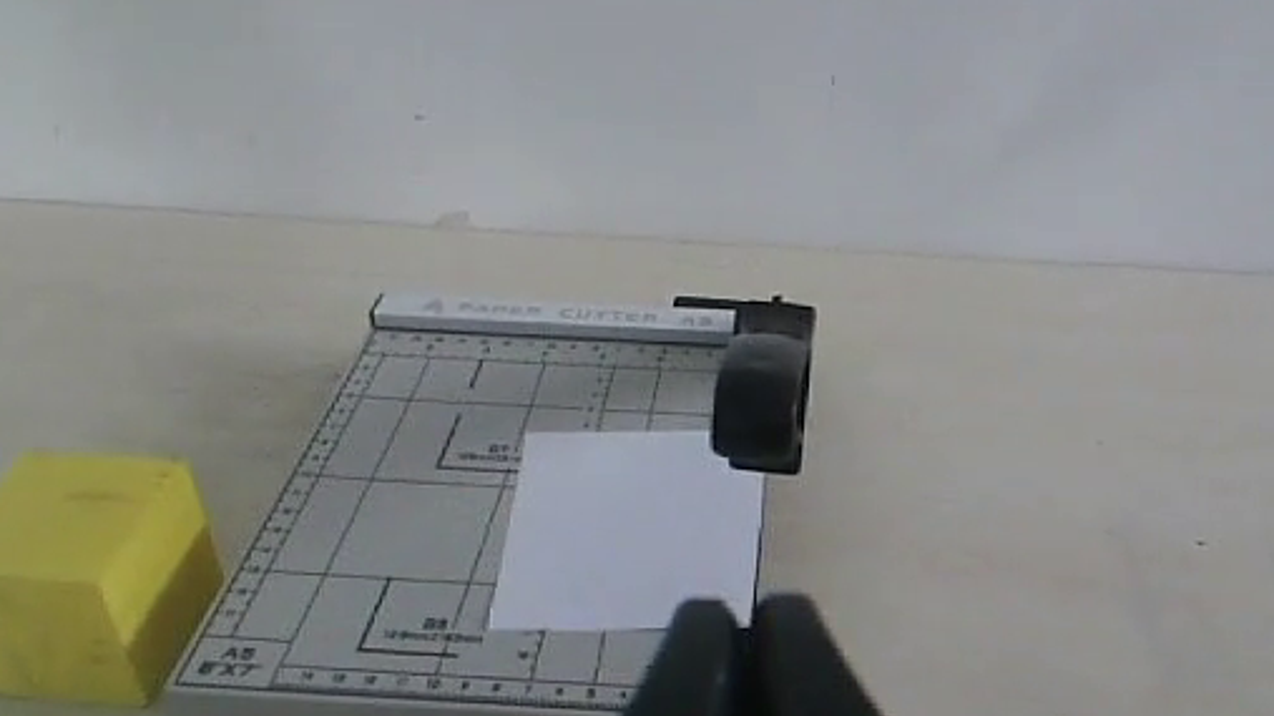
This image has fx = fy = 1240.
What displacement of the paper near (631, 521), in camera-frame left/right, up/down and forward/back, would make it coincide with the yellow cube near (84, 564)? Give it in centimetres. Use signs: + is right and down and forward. (-17.2, +0.6, -5.2)
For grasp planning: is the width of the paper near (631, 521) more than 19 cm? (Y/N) N
